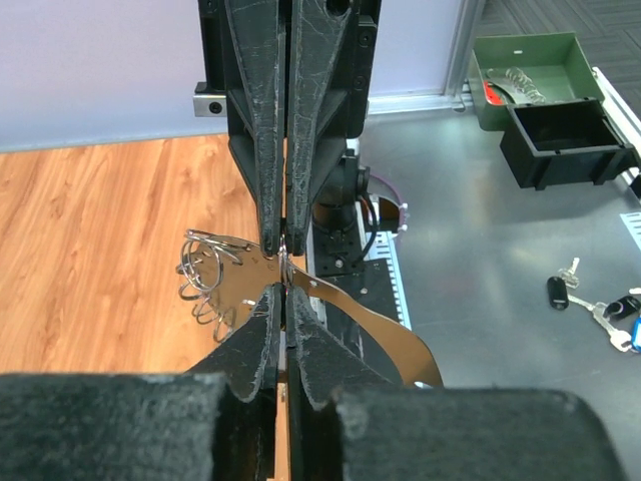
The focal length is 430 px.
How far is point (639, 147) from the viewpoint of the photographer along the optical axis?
0.737m

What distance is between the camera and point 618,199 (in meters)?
0.689

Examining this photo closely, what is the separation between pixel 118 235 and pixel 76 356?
0.667ft

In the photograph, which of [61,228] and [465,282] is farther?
[61,228]

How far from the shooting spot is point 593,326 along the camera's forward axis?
56.9 cm

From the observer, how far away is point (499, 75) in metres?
0.872

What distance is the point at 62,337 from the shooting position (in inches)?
22.59

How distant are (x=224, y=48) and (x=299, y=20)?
4.5 centimetres

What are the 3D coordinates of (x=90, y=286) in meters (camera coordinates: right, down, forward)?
(-0.346, 0.069, 0.622)

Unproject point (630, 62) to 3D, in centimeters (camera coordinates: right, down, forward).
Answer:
(154.4, -89.0, 228.1)

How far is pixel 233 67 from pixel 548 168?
2.025 feet

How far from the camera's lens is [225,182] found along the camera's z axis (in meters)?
0.741

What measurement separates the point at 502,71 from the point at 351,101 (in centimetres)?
81.8

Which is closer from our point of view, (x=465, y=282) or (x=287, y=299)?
(x=287, y=299)

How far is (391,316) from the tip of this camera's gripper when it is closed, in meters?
0.453

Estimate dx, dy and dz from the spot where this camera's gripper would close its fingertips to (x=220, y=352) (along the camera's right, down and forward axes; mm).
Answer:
(-8, 5, -59)

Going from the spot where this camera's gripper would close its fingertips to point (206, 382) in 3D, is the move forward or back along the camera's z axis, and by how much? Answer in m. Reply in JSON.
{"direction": "back", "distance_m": 0.115}

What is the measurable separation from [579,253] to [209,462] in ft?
2.319

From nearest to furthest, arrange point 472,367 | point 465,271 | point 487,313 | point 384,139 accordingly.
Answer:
1. point 472,367
2. point 487,313
3. point 465,271
4. point 384,139

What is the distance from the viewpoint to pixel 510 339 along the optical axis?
56.1cm

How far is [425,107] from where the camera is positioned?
83.9 cm

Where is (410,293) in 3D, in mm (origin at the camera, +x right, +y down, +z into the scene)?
(121, 72, 602)

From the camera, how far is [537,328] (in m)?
0.569

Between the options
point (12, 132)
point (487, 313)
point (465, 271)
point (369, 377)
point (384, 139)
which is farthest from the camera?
point (12, 132)

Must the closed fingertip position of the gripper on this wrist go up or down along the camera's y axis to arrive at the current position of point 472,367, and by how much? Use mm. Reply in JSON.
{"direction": "down", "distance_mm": 136}

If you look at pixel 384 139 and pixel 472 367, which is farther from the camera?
pixel 384 139

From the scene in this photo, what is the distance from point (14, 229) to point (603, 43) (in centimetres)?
282.3
